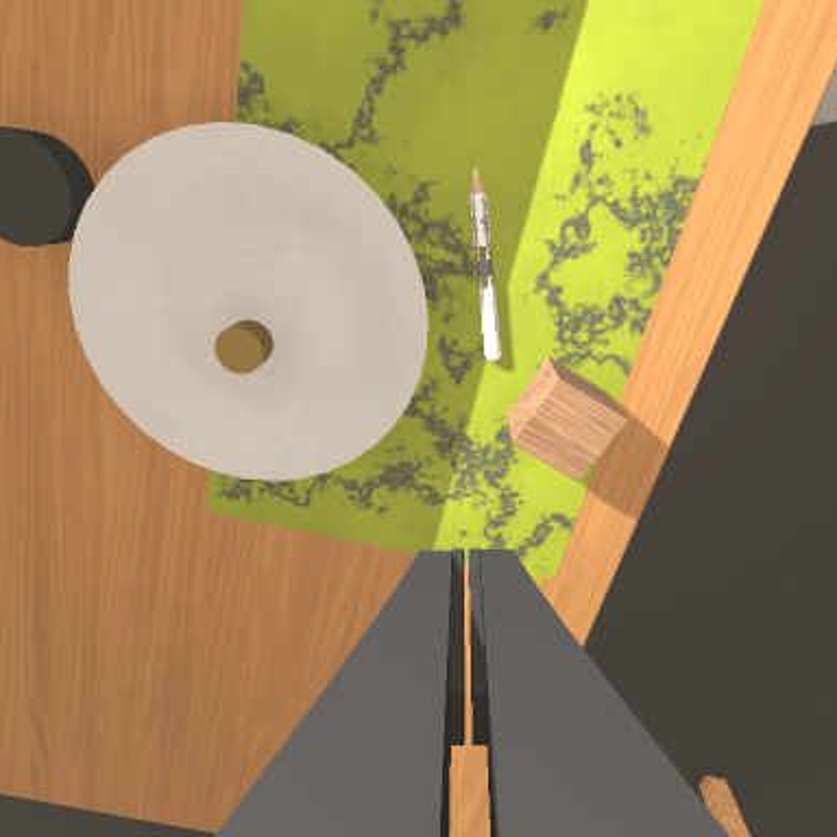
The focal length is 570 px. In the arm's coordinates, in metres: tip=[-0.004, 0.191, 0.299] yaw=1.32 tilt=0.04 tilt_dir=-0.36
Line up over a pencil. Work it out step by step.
Pencil: pixel (484, 269)
Going straight down, the gripper lands at: (464, 291)
Offset right in the picture ≈ 0.012 m
Offset up in the picture ≈ 0.014 m
Picture right, in the arm's axes = (cos(yaw), sin(yaw)) = (cos(1.32), sin(1.32)) = (0.248, 0.969)
Picture up, in the arm's axes = (-sin(yaw), cos(yaw)) = (-0.969, 0.248)
Move = offset right · picture right + offset up · picture up = 0.012 · (0.248, 0.969) + 0.014 · (-0.969, 0.248) = (-0.011, 0.015) m
New position = tip + move = (-0.004, 0.191) + (-0.011, 0.015) = (-0.015, 0.206) m
Length of the move = √((-0.011)² + 0.015²) = 0.019 m
Lined up before the move (within 0.02 m)? 0.019 < 0.02, so yes
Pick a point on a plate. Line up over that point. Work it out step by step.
Plate: pixel (267, 262)
Going straight down, the gripper lands at: (464, 291)
Offset right in the picture ≈ -0.117 m
Offset up in the picture ≈ 0.020 m
Picture right, in the arm's axes = (cos(yaw), sin(yaw)) = (cos(1.32), sin(1.32)) = (0.248, 0.969)
Picture up, in the arm's axes = (-sin(yaw), cos(yaw)) = (-0.969, 0.248)
Move = offset right · picture right + offset up · picture up = -0.117 · (0.248, 0.969) + 0.020 · (-0.969, 0.248) = (-0.048, -0.108) m
New position = tip + move = (-0.004, 0.191) + (-0.048, -0.108) = (-0.052, 0.083) m
Length of the move = √((-0.048)² + (-0.108)²) = 0.118 m
Lined up before the move (within 0.02 m)? 0.118 ≥ 0.02, so no
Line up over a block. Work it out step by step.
Block: pixel (563, 419)
Going straight down, the gripper lands at: (464, 291)
Offset right in the picture ≈ 0.055 m
Offset up in the picture ≈ -0.065 m
Picture right, in the arm's axes = (cos(yaw), sin(yaw)) = (cos(1.32), sin(1.32)) = (0.248, 0.969)
Picture up, in the arm's axes = (-sin(yaw), cos(yaw)) = (-0.969, 0.248)
Move = offset right · picture right + offset up · picture up = 0.055 · (0.248, 0.969) + (-0.065) · (-0.969, 0.248) = (0.077, 0.037) m
New position = tip + move = (-0.004, 0.191) + (0.077, 0.037) = (0.073, 0.228) m
Length of the move = √(0.077² + 0.037²) = 0.085 m
Lined up before the move (within 0.02 m)? 0.085 ≥ 0.02, so no
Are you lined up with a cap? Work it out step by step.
Cap: pixel (245, 347)
Going straight down, the gripper lands at: (464, 291)
Offset right in the picture ≈ -0.130 m
Offset up in the picture ≈ -0.026 m
Picture right, in the arm's axes = (cos(yaw), sin(yaw)) = (cos(1.32), sin(1.32)) = (0.248, 0.969)
Picture up, in the arm's axes = (-sin(yaw), cos(yaw)) = (-0.969, 0.248)
Move = offset right · picture right + offset up · picture up = -0.130 · (0.248, 0.969) + (-0.026) · (-0.969, 0.248) = (-0.007, -0.132) m
New position = tip + move = (-0.004, 0.191) + (-0.007, -0.132) = (-0.011, 0.059) m
Length of the move = √((-0.007)² + (-0.132)²) = 0.132 m
Lined up (within 0.02 m)? 0.132 ≥ 0.02, so no
